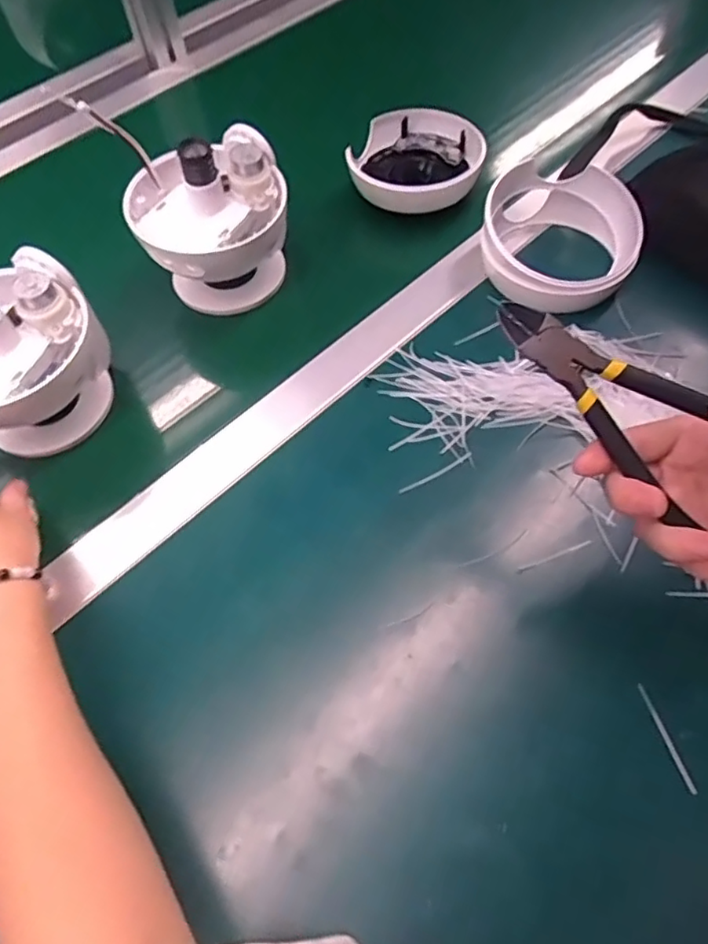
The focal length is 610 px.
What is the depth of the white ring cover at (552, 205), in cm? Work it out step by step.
Endpoints: (479, 237), (643, 237)
Actual size ~ 12.6 cm
Apparent size = 643 - 479 = 164 px
Distance from the camera = focal length * actual size / apparent size = 610 * 12.6 / 164 = 46.9 cm
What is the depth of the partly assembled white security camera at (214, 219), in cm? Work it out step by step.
Endpoints: (231, 125), (230, 316)
Actual size ~ 14.3 cm
Apparent size = sqrt((231 - 230)**2 + (316 - 125)**2) = 191 px
Distance from the camera = focal length * actual size / apparent size = 610 * 14.3 / 191 = 45.7 cm
